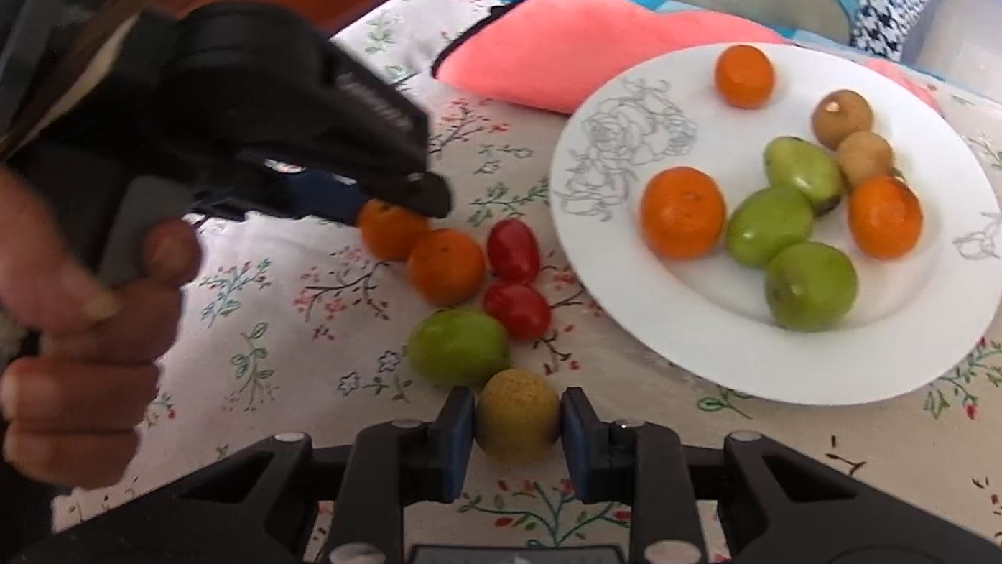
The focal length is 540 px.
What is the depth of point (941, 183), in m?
0.181
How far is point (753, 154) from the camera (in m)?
0.222
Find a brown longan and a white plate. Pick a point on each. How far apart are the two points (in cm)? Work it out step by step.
Brown longan: pixel (518, 414), depth ≈ 12.9 cm
White plate: pixel (901, 366), depth ≈ 14.1 cm
Gap across the image ≈ 12.7 cm
Depth gap = 14.1 − 12.9 = 1.2 cm
Total distance = √(gap across the image² + depth gap²) = √(12.7² + 1.2²) = 12.8 cm
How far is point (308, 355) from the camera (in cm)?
21.7
